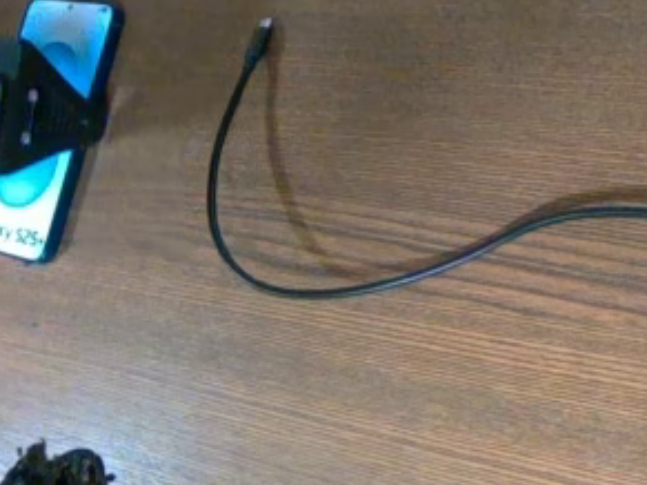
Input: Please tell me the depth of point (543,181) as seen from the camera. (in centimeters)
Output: 31.6
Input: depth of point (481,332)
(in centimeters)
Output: 32.0
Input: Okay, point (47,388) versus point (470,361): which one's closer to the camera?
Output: point (470,361)
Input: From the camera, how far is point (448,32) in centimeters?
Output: 35.3
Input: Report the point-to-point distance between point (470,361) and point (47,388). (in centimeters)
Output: 24.9
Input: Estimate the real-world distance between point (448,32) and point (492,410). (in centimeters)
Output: 18.4
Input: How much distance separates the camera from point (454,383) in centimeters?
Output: 32.3
